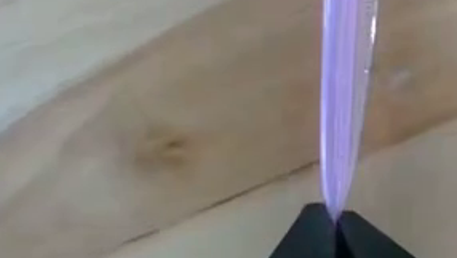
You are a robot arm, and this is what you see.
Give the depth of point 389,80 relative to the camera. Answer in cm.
Approx. 11 cm.
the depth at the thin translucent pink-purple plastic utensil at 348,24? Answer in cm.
Approx. 11 cm.
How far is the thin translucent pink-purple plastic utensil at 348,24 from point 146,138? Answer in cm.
Approx. 5 cm.
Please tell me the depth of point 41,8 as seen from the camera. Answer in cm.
Approx. 12 cm.
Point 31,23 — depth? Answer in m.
Approx. 0.12 m.
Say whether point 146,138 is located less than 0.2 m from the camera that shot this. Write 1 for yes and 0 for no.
1
